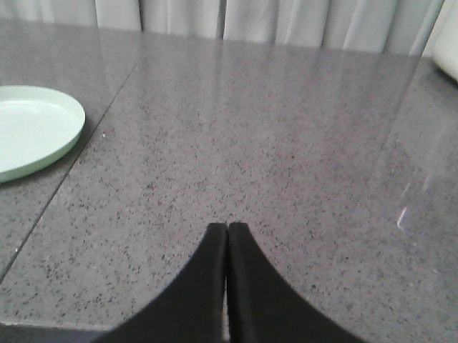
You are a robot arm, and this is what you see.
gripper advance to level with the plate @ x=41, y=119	32.3 centimeters
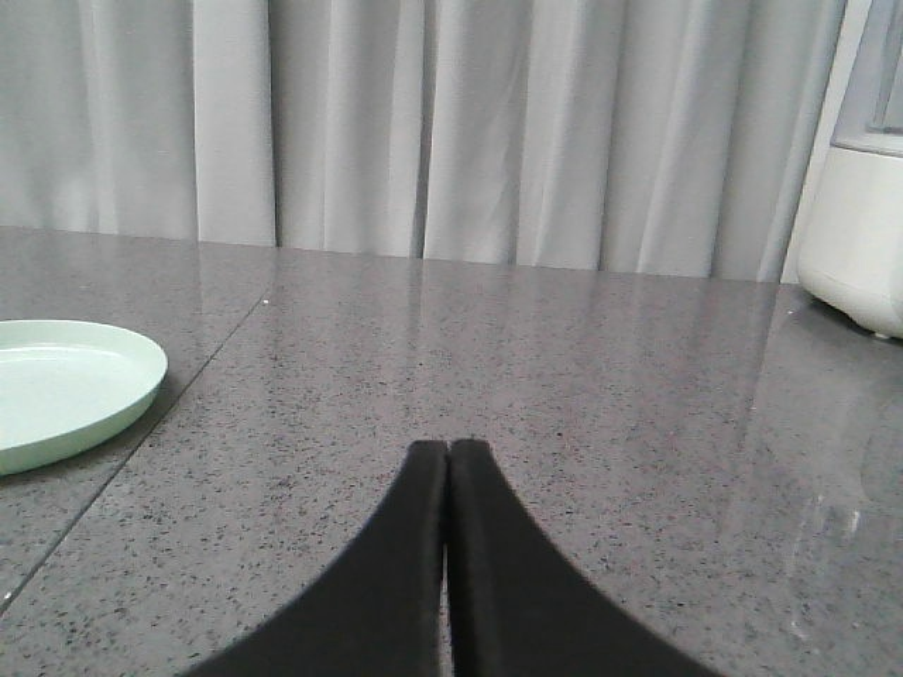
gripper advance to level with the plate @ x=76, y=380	30.6 centimeters
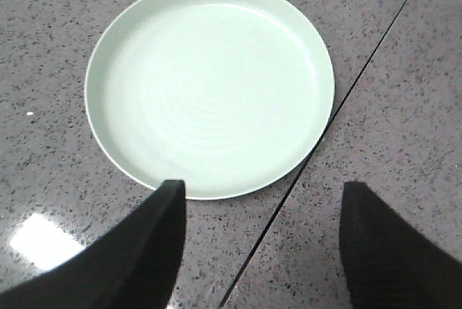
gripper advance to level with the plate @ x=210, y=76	22.3 centimeters
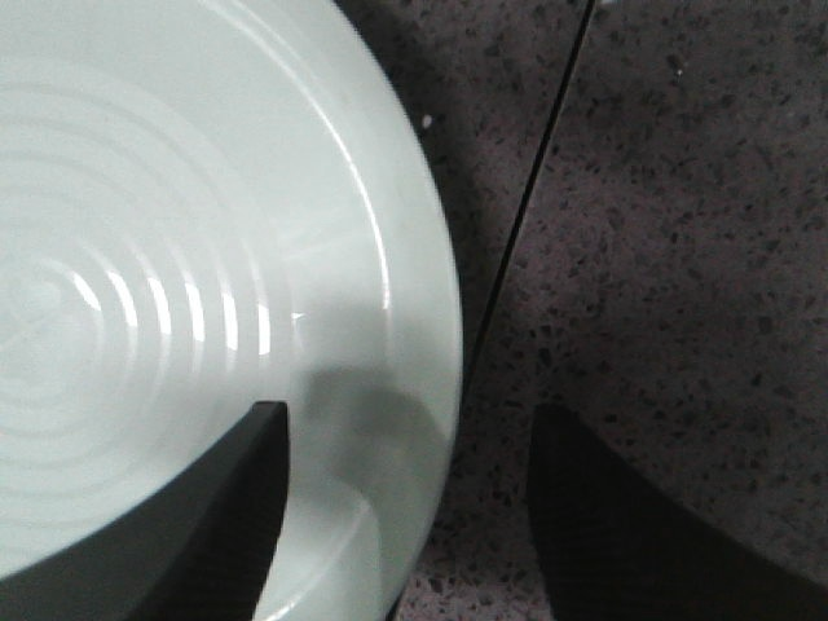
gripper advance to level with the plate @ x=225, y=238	2.9 centimeters
